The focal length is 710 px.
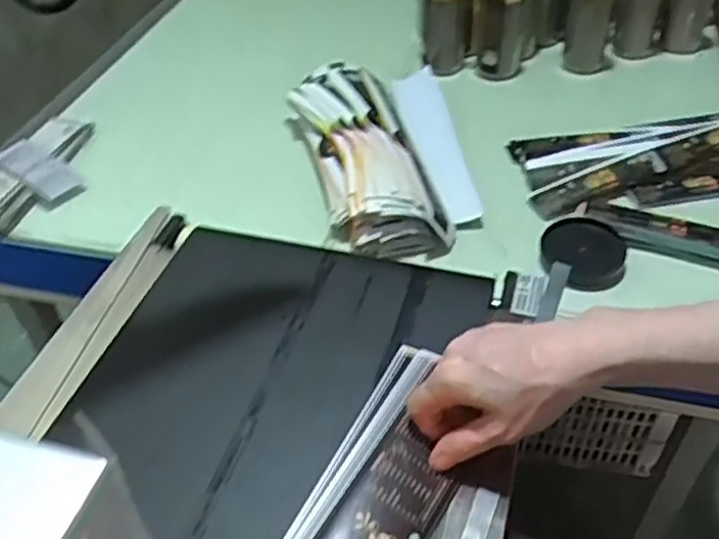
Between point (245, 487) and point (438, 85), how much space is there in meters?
0.702

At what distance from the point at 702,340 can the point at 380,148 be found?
19.09 inches

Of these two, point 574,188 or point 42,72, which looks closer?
point 574,188

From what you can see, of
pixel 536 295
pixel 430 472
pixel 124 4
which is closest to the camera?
pixel 430 472

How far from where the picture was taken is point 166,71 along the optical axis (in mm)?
1517

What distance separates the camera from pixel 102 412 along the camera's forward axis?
53.9cm

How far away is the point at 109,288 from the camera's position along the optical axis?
652 millimetres

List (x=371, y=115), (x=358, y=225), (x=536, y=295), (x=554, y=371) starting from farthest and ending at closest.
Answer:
(x=371, y=115), (x=358, y=225), (x=536, y=295), (x=554, y=371)

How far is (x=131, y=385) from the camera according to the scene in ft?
1.835

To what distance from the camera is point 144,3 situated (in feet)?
4.681

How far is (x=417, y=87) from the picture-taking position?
100.2cm

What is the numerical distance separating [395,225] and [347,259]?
13.9 cm

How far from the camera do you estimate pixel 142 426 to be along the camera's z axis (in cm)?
54.2

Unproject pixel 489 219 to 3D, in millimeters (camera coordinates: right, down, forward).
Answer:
(152, -58, 826)

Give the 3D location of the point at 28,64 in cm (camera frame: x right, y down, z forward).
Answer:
(-71.2, -44.0, 151.9)

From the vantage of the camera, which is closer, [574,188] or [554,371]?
[554,371]

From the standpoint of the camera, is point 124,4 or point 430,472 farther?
point 124,4

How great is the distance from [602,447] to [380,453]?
2.781 ft

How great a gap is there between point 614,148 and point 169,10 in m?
0.937

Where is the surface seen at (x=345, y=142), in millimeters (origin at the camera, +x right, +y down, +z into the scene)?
(-17, -153, 849)

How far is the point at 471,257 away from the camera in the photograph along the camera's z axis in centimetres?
78.6

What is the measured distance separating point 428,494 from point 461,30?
2.531ft

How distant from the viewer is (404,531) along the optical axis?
1.525 feet
